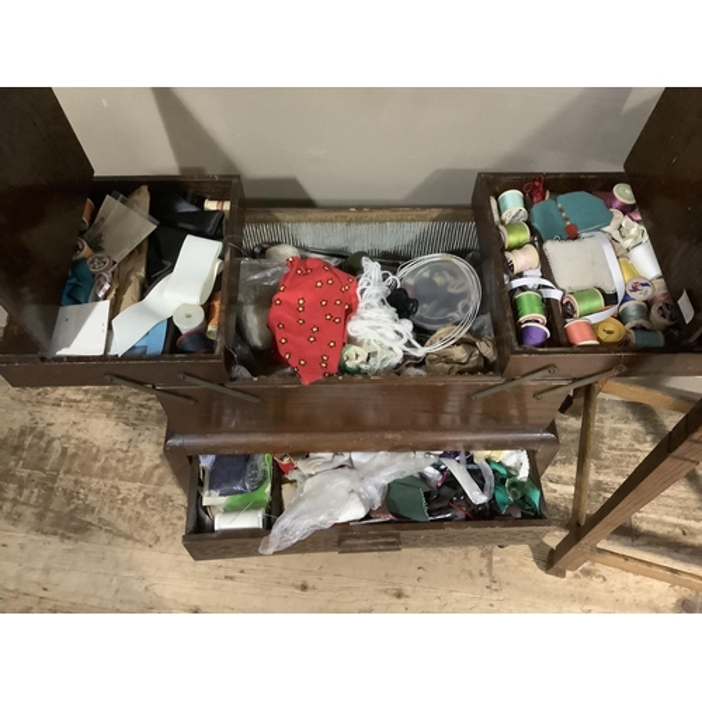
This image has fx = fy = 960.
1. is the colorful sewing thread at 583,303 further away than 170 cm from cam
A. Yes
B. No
B
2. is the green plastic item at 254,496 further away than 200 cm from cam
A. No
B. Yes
A
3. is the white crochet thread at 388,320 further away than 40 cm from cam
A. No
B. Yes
B
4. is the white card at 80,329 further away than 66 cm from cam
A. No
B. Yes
B
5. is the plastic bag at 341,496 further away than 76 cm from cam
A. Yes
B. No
A
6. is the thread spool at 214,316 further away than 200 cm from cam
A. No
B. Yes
A
